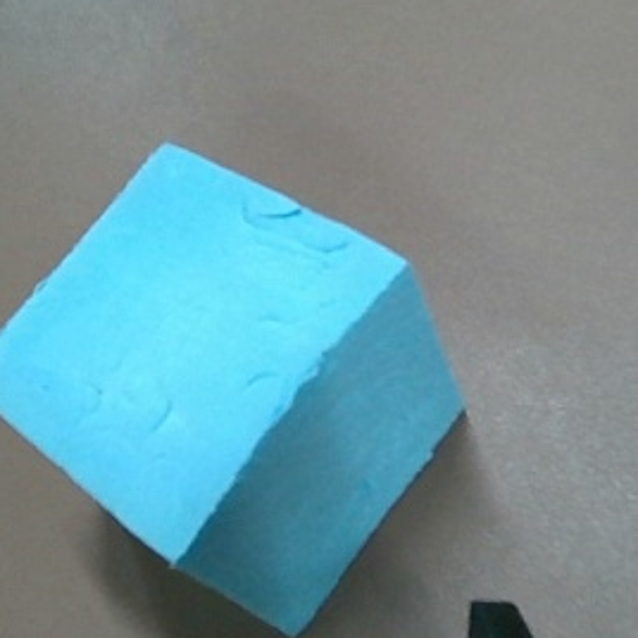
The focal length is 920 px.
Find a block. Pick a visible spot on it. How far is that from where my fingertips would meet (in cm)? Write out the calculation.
Where the fingertips would meet: pixel (207, 620), depth ≈ 16.4 cm
Block: pixel (227, 363), depth ≈ 14.9 cm
Ahead = object depth - fingertip depth = 14.9 - 16.4 = -1.5 cm
Right of the fingertips ≈ 0.4 cm
Down from the fingertips ≈ -4.7 cm
Straight-line distance = √(ahead² + right² + down²) = √((-1.5)² + 0.4² + (-4.7)²) = 4.9 cm
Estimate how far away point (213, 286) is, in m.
0.158
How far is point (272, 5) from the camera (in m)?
0.288
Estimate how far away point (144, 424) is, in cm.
14.9
